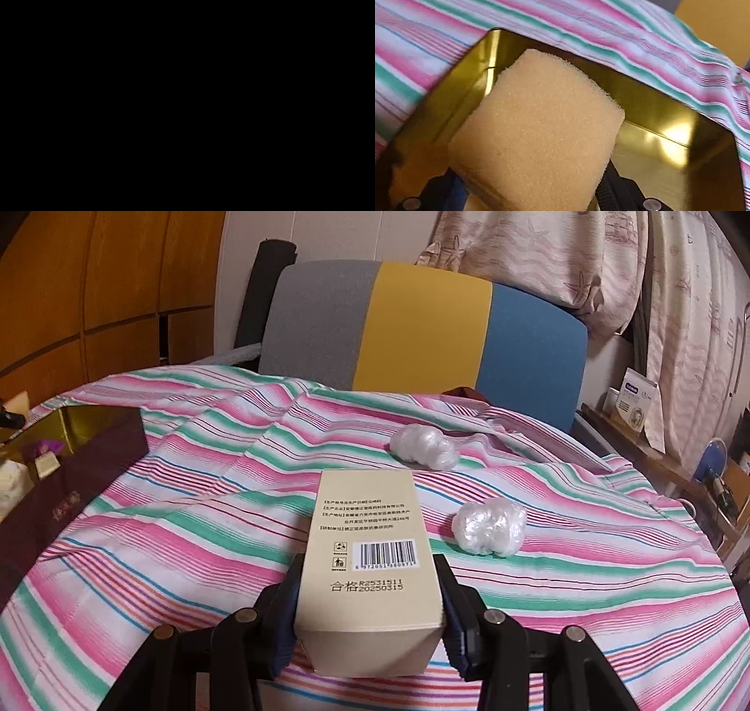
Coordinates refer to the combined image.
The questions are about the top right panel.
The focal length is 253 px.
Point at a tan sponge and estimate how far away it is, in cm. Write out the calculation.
Pixel: (538, 150)
Endpoints: (481, 101), (595, 188)
Size in pixels = √((595 − 481)² + (188 − 101)²) = 143 px
True size ≈ 5.4 cm
Distance = focal length × true size / size in pixels = 253 × 5.4 / 143 = 9.6 cm
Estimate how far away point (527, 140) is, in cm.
8.9
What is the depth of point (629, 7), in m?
0.379
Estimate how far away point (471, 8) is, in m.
0.319
